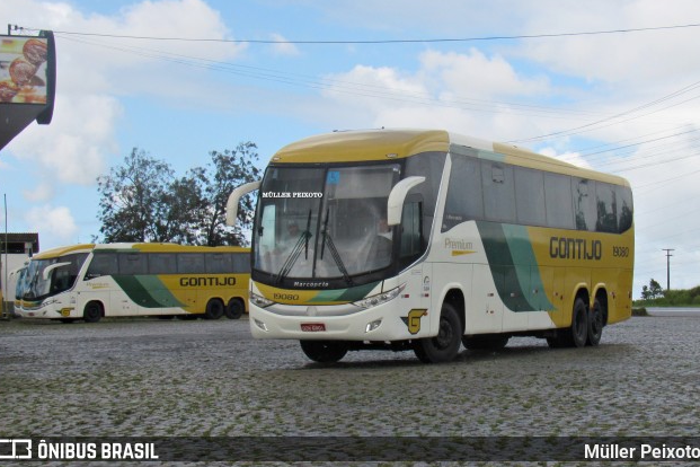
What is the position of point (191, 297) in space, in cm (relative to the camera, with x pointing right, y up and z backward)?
(-705, -282, -5434)

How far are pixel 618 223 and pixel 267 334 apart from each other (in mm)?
11036

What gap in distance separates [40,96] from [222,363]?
33.8 metres

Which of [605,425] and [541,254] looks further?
[541,254]

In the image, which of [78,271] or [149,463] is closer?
[149,463]

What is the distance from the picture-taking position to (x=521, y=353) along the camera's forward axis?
2257 cm

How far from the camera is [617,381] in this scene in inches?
585

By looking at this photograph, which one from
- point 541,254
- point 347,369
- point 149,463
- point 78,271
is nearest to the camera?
point 149,463

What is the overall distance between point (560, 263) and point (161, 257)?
32.2 meters

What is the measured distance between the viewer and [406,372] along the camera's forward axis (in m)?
17.0

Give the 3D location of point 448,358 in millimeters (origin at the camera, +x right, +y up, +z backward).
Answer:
(1553, -1973, -19411)

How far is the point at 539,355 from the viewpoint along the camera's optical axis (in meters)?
21.6

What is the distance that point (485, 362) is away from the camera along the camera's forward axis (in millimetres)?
19350

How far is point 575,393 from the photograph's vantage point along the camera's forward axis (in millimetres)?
13334

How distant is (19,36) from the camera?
50751mm

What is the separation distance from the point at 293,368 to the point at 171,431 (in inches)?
325

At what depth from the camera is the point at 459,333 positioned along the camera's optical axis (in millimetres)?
19552

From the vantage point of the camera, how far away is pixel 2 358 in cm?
2256

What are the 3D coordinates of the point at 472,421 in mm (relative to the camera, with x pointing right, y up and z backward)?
(1069, -1633, -10668)

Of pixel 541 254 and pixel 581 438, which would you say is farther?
pixel 541 254

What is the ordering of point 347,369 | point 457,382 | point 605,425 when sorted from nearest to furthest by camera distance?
1. point 605,425
2. point 457,382
3. point 347,369

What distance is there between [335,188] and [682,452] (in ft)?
33.6

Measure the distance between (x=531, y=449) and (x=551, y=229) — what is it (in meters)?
14.6
